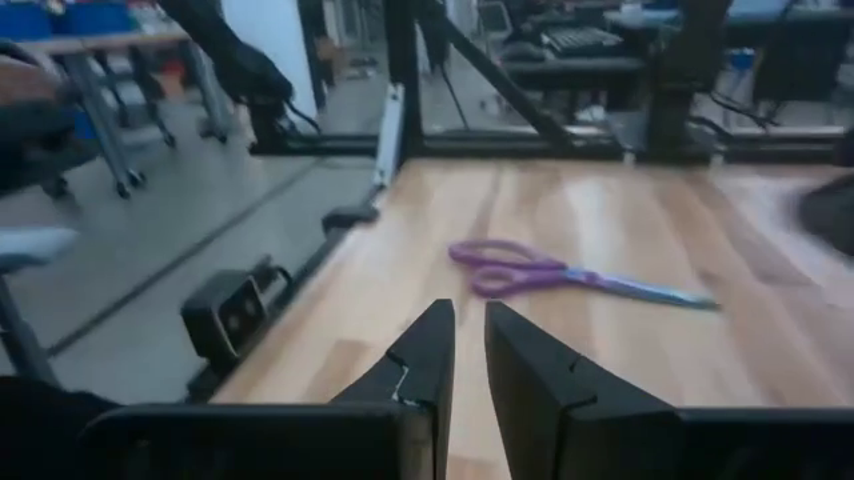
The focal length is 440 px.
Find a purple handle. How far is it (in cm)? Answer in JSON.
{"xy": [467, 252], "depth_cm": 38.8}
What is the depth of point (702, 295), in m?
0.327
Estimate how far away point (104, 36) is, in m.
2.599
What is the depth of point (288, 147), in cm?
70.2
